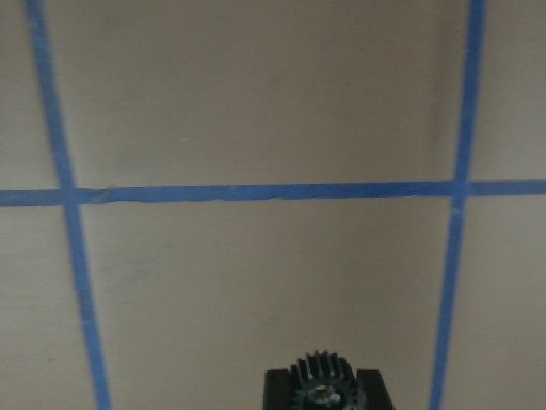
Find the distance between pixel (79, 268) and the camera. Roughly 31.1 centimeters
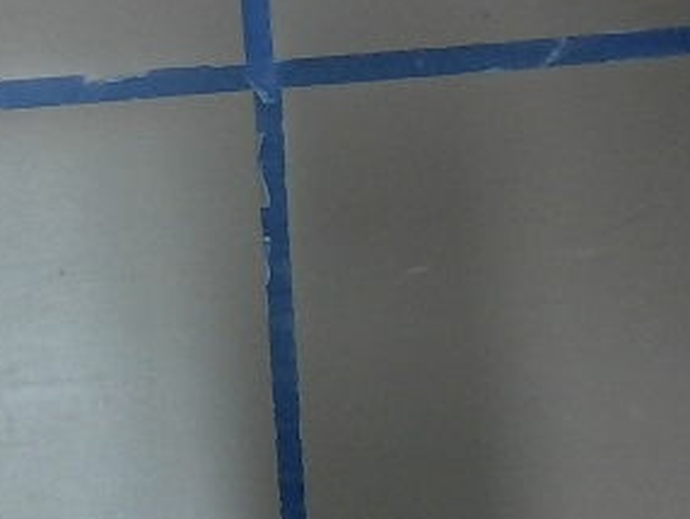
Find the distance between pixel (490, 293) and the camera. Roughly 41.9 centimeters
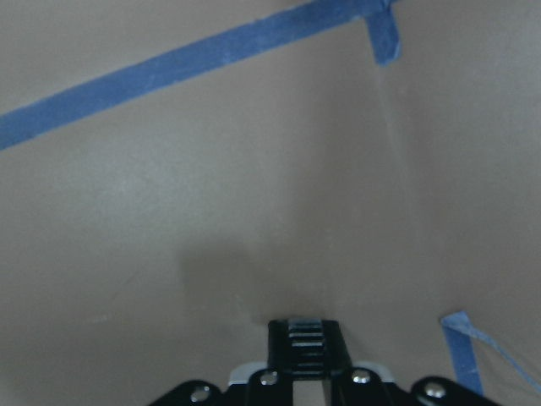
Find the distance between pixel (154, 334) and the camera. Roughly 15.1 centimeters
